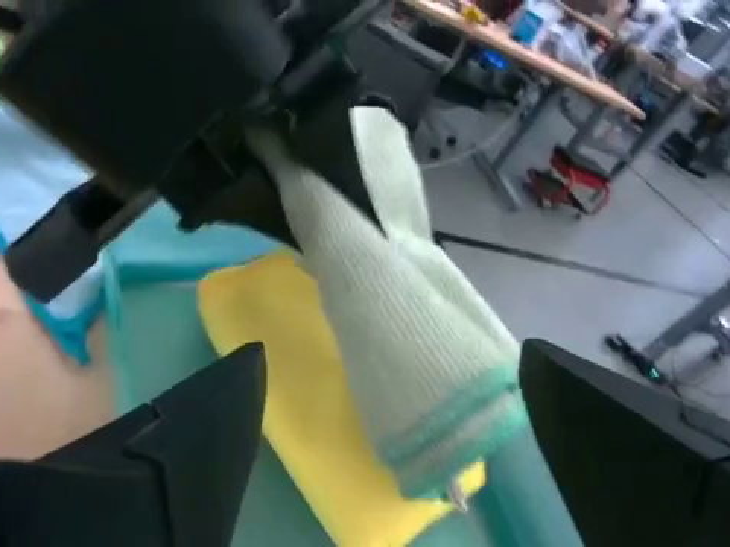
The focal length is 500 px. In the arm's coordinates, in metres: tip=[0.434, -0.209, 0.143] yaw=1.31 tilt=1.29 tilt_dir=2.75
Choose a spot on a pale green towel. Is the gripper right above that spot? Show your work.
Pale green towel: at (403, 325)
Spot straight below the gripper: below the image
Offset right in the image ≈ 0.012 m
Offset up in the image ≈ 0.026 m
Image right, in the arm's axes = (cos(yaw), sin(yaw)) = (cos(1.31), sin(1.31)) = (0.258, 0.966)
Image up, in the arm's axes = (-sin(yaw), cos(yaw)) = (-0.966, 0.258)
Move = offset right × image right + offset up × image up = 0.012 × (0.258, 0.966) + 0.026 × (-0.966, 0.258) = (-0.022, 0.018) m
New position = tip + move = (0.434, -0.209) + (-0.022, 0.018) = (0.412, -0.191) m
Length of the move = √((-0.022)² + 0.018²) = 0.028 m
Lined up (within 0.02 m)? 0.028 ≥ 0.02, so no
